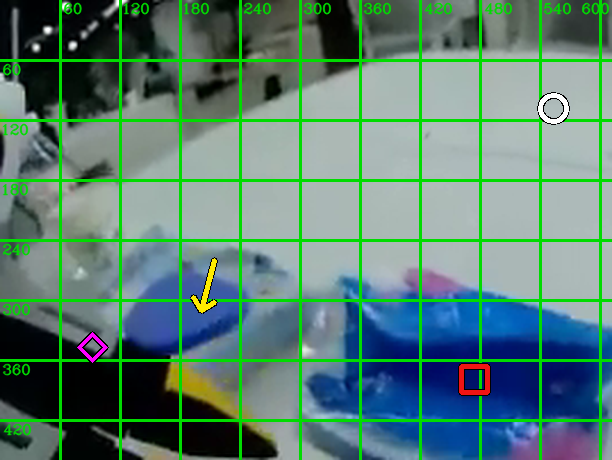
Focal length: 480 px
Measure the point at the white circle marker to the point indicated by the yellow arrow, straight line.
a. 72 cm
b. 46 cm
b
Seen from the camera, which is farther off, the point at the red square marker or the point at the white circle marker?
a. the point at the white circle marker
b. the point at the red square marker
a
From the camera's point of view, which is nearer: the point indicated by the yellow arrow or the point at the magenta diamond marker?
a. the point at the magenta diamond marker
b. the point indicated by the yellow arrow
a
